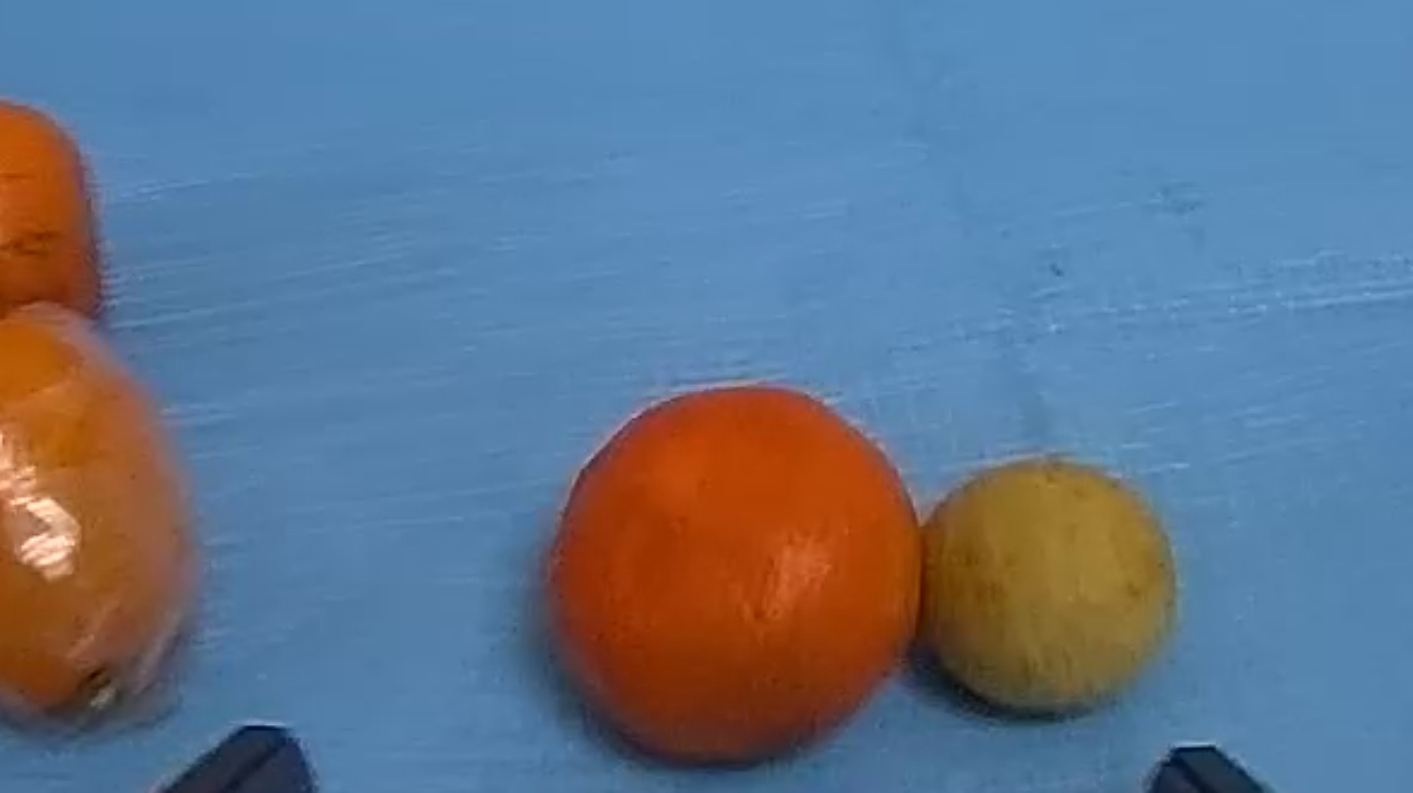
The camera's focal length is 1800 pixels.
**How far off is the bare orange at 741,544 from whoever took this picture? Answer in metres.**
0.160

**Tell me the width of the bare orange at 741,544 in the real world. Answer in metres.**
0.036

